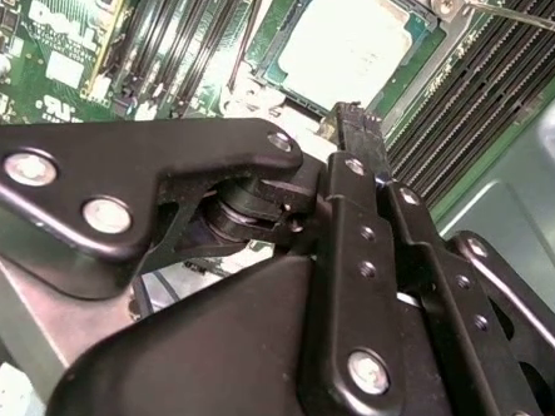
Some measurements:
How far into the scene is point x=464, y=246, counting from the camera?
The distance from the camera to point x=464, y=246 is 4.7 inches.
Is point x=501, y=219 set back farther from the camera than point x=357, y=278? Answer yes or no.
Yes.
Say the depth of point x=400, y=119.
From the viewpoint of this photo, point x=400, y=119 is 8.7 inches away.
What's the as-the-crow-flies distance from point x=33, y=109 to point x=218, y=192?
Point x=33, y=109 and point x=218, y=192 sit about 6.0 inches from each other.
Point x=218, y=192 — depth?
Point x=218, y=192 appears at a camera distance of 4.7 inches.
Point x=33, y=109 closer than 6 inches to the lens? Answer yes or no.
No.
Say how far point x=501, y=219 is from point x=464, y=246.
Going straight from point x=501, y=219 to point x=464, y=246 covers 4.2 inches.
